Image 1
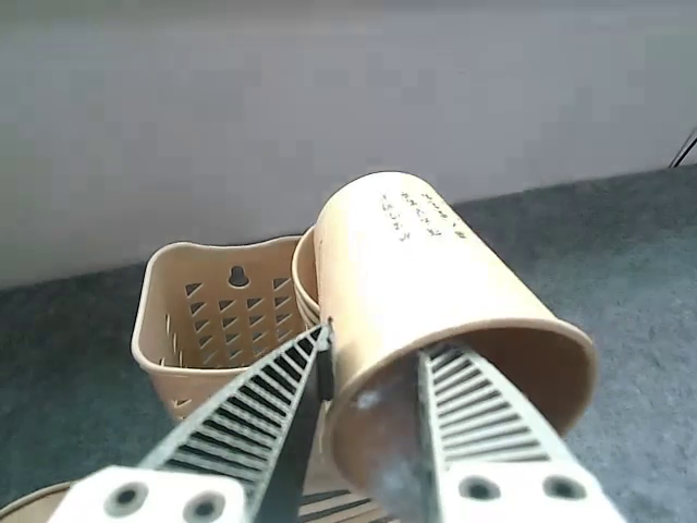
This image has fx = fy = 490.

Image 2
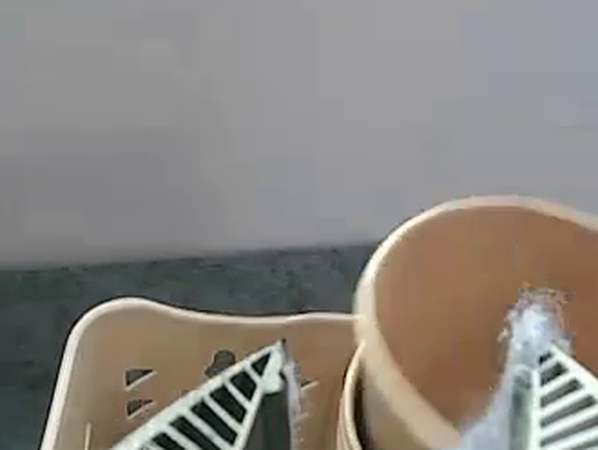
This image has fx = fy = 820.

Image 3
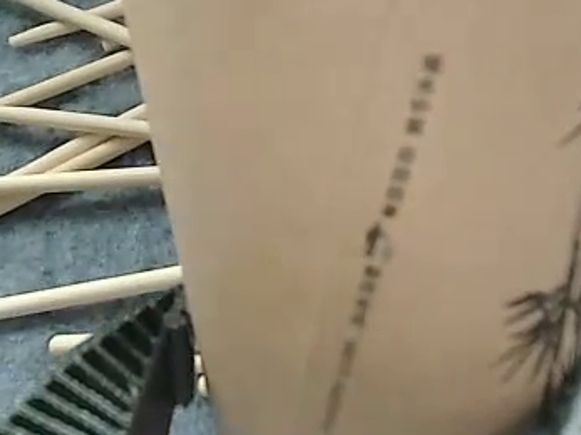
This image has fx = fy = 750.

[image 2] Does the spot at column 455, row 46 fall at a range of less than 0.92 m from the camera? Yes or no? yes
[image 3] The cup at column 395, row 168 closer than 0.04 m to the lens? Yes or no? no
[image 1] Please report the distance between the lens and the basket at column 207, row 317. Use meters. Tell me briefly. Maybe 0.284 m.
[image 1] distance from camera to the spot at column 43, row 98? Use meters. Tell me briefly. Roughly 0.334 m from the viewpoint.
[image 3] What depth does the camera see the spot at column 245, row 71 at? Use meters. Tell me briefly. I'd say 0.076 m.
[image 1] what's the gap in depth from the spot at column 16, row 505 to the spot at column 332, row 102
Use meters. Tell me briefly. Estimated 0.176 m.
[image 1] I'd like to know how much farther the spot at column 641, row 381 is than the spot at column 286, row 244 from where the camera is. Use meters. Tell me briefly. Roughly 0.139 m farther from the camera.
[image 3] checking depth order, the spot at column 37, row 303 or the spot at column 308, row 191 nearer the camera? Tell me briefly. That's the spot at column 308, row 191.
